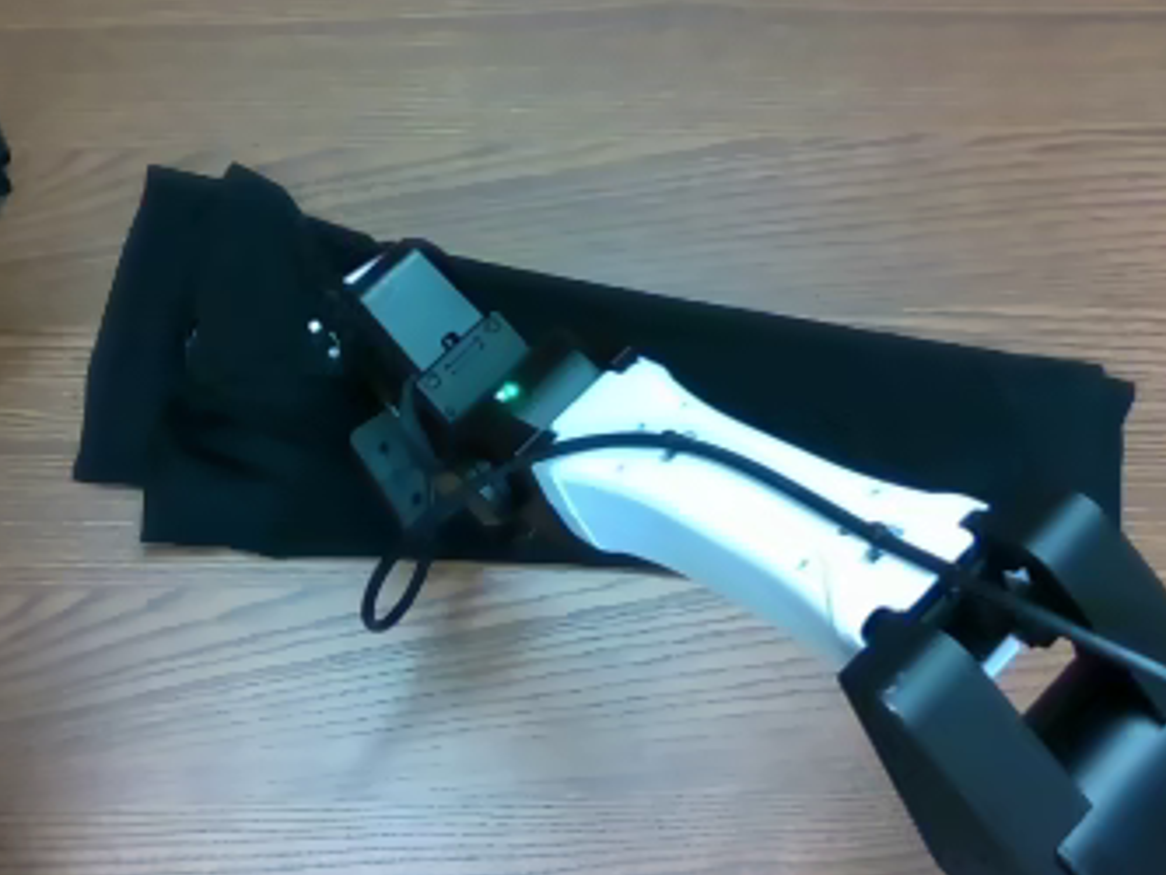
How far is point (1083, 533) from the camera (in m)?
0.47
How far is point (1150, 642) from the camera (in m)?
0.47
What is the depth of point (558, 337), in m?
0.66
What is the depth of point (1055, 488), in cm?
47.8
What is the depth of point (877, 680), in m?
0.46
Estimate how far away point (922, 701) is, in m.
0.45
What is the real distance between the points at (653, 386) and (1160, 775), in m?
0.22
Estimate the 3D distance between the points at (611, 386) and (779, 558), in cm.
12.3
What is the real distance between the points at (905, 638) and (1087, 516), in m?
0.07
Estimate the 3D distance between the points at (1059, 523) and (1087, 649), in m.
0.07
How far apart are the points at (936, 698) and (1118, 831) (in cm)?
7.3
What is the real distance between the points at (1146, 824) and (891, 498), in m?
0.12
